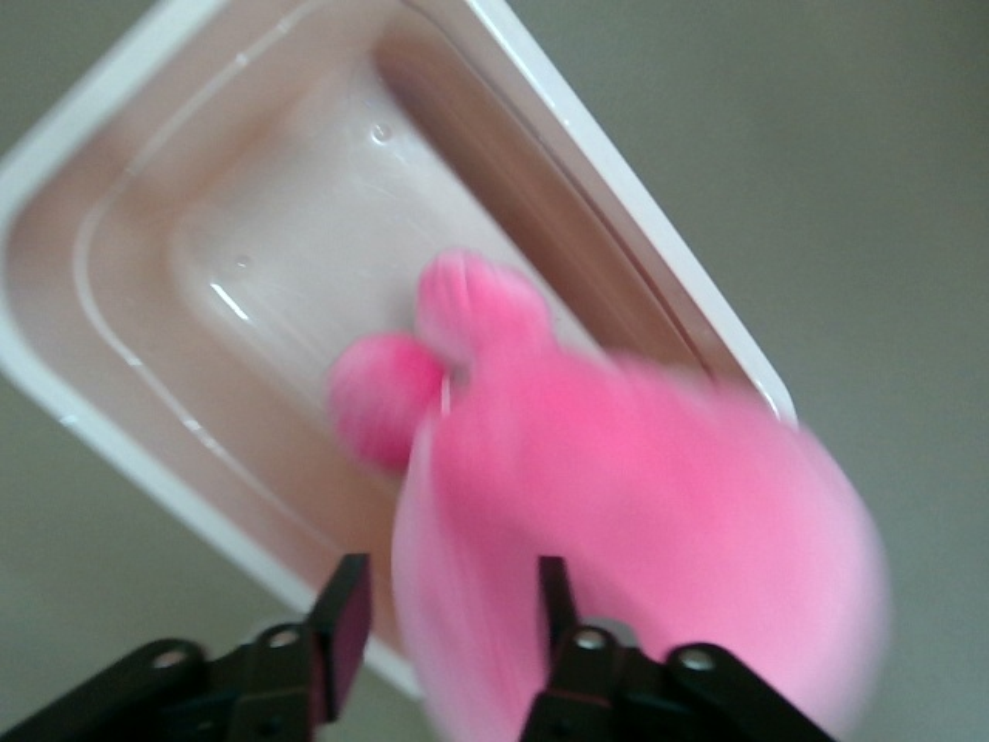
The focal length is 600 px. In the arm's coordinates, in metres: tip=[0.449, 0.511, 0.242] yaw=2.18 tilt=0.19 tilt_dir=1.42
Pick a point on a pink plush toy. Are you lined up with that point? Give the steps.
Pink plush toy: at (649, 510)
Where the gripper would land: (453, 554)
Error right in the picture ≈ 0.062 m
Error up in the picture ≈ 0.010 m
Picture right, in the arm's axes = (cos(yaw), sin(yaw)) = (cos(2.18), sin(2.18)) = (-0.572, 0.820)
Picture up, in the arm's axes = (-sin(yaw), cos(yaw)) = (-0.820, -0.572)
Move = error right × picture right + error up × picture up = 0.062 × (-0.572, 0.820) + 0.010 × (-0.820, -0.572) = (-0.044, 0.045) m
Target = tip + move = (0.449, 0.511) + (-0.044, 0.045) = (0.405, 0.556) m
Distance to move = √((-0.044)² + 0.045²) = 0.063 m
Lined up (within 0.02 m)? 0.063 ≥ 0.02, so no
